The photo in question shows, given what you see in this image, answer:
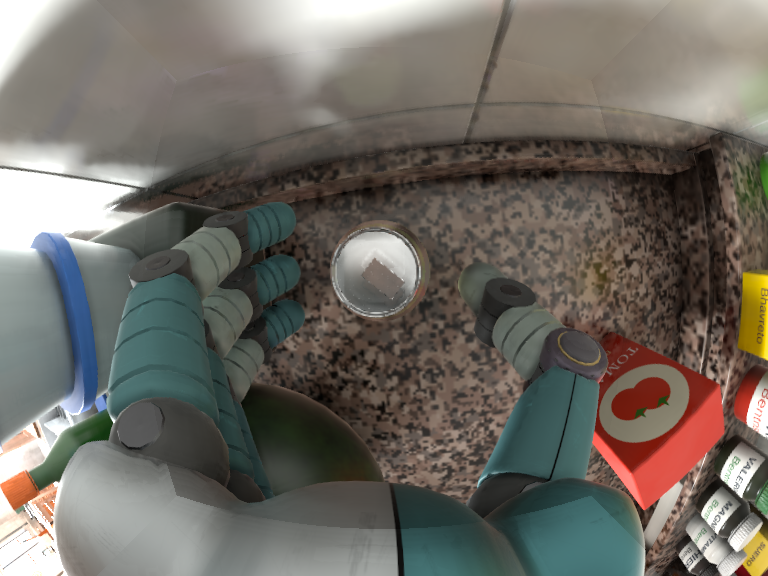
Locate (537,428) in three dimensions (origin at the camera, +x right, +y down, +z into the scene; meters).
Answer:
(0.052, 0.048, 0.088)

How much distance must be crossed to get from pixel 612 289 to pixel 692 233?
0.133 meters

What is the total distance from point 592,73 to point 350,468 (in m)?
0.297

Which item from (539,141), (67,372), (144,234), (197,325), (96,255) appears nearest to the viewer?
(197,325)

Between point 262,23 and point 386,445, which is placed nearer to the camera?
point 262,23

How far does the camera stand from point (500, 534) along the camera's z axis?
0.039m

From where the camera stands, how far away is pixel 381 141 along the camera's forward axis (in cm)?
21.6

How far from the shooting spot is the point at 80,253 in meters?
0.126

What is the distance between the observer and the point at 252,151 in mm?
192

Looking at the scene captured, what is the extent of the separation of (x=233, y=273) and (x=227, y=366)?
5.5 cm

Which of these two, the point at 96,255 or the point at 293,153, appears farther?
the point at 293,153

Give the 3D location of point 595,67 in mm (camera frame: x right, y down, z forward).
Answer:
(110, -115, 103)

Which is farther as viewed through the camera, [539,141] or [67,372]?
[539,141]

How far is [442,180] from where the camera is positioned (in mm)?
281

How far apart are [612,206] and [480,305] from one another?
0.227m

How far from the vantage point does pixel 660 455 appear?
119 millimetres

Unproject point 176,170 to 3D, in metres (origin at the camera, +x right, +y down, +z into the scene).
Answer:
(-0.159, -0.090, 0.186)

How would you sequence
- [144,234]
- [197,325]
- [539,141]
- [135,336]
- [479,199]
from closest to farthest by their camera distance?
[135,336]
[197,325]
[144,234]
[539,141]
[479,199]

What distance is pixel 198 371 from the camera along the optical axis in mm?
68

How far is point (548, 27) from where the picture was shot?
0.266 feet

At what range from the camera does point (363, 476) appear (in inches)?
7.93

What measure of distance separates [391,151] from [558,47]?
6.49 inches

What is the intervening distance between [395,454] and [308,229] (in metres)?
0.268
